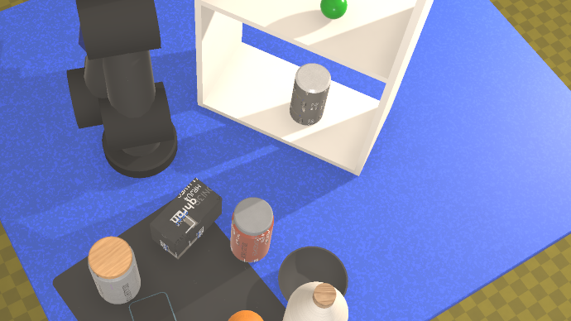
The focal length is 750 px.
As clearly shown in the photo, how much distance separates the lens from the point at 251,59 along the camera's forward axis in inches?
59.87

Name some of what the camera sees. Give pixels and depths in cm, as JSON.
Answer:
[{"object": "bowl", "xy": [311, 270], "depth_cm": 132.4}, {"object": "jar", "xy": [114, 270], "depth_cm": 115.2}]

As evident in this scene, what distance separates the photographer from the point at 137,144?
130.6 centimetres

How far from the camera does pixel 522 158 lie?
1.48m

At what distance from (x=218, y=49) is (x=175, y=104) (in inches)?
5.91

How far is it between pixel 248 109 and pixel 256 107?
17 mm

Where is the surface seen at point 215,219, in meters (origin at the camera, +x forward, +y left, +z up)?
(1.354, 0.127, -0.108)

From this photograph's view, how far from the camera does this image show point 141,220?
134.4 cm

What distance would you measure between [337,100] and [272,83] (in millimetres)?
134

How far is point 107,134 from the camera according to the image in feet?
4.15

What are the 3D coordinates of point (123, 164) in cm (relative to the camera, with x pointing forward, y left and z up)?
(135.6, 29.5, -0.7)

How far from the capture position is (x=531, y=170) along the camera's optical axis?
4.814 ft

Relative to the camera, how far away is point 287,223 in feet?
4.48

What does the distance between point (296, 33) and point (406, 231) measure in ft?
1.44

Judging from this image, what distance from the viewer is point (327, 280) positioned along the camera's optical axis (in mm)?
1317
